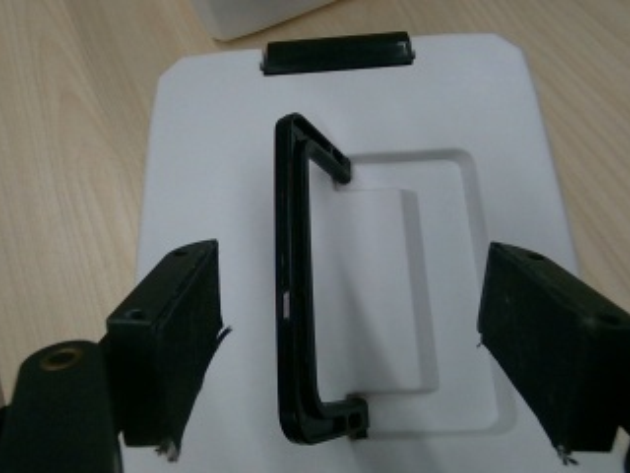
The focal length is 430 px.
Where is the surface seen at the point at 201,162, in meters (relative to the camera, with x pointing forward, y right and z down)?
(0.187, -0.050, -0.032)

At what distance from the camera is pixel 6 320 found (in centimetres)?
19.8

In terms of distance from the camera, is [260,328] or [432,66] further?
[432,66]

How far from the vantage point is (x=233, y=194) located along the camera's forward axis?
7.18 inches

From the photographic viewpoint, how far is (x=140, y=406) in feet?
0.240

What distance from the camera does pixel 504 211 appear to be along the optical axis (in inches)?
6.81

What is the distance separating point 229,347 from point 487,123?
0.467 ft

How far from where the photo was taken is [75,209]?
8.41 inches

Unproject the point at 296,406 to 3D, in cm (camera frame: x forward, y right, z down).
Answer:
(11.7, -0.5, 4.7)

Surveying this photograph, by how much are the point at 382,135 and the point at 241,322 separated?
0.325ft

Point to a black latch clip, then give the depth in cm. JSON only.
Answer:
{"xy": [337, 52], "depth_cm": 19.8}

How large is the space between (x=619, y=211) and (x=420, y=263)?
107mm

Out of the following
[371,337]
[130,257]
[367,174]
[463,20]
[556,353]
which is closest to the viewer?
[556,353]

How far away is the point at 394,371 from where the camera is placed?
15.8 centimetres

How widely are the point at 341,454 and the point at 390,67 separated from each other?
0.162m

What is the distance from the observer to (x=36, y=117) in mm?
231

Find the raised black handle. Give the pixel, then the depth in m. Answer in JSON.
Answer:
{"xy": [290, 276], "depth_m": 0.126}

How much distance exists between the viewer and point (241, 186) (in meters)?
0.183

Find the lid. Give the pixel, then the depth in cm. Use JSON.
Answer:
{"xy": [483, 119], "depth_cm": 18.5}

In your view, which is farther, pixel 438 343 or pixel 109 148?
pixel 109 148
